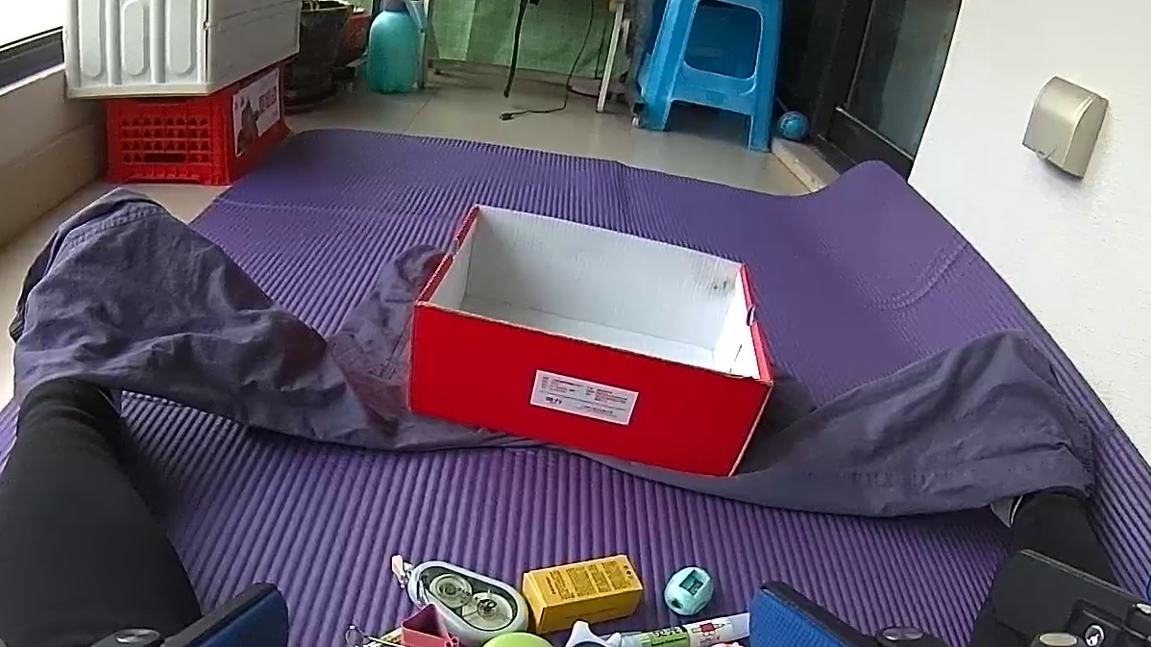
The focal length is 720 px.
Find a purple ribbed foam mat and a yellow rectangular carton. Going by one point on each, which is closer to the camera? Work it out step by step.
Purple ribbed foam mat: pixel (336, 509), depth ≈ 50.9 cm
Yellow rectangular carton: pixel (583, 592), depth ≈ 44.1 cm
Comparison: 44.1 < 50.9
Answer: yellow rectangular carton
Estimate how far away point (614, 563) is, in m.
0.463
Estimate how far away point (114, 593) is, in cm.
31.6
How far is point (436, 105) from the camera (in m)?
1.556
